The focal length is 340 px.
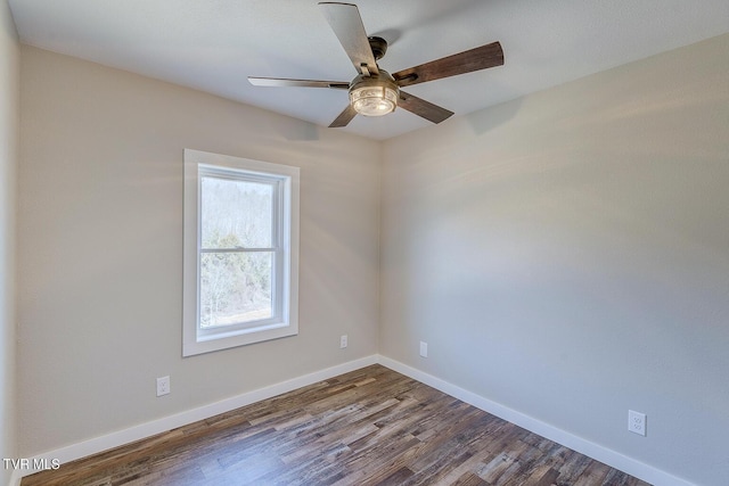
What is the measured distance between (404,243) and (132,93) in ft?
8.18

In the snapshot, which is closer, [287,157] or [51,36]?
[51,36]

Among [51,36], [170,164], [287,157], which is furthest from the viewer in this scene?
[287,157]

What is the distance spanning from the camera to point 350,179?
136 inches

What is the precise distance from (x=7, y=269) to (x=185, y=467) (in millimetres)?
1430

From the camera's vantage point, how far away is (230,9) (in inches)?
63.7

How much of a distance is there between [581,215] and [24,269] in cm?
338

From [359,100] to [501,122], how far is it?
1522 mm

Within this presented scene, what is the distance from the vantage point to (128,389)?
222cm

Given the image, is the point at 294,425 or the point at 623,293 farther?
the point at 294,425

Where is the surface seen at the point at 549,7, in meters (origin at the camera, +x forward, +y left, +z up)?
(1.58, -0.87, 1.11)

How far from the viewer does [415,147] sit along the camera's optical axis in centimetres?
334

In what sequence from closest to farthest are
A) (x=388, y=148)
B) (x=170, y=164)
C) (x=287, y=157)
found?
(x=170, y=164) → (x=287, y=157) → (x=388, y=148)

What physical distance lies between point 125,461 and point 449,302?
8.35ft

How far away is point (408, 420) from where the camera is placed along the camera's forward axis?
2562mm

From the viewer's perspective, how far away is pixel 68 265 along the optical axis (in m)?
2.02

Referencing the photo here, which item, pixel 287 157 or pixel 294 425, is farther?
pixel 287 157

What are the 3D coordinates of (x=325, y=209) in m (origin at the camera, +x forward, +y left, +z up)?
(3.25, 0.38, 0.32)

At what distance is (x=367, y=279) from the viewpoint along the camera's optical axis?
361 centimetres

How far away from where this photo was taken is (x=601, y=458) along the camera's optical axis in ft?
6.95

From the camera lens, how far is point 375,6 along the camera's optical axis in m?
1.58

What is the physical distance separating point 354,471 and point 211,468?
855 mm

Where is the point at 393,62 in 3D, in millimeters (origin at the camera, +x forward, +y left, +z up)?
(2072, -179, 1114)
